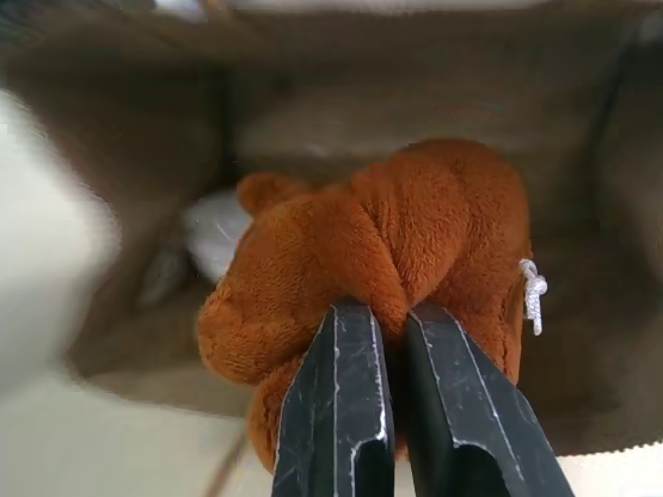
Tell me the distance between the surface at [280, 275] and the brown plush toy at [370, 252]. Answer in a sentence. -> It comes to 0.023 metres.
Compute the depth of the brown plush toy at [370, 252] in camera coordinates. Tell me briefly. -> Close to 0.094 metres.
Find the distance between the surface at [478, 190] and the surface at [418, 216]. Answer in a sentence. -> I'd say 0.018 metres.
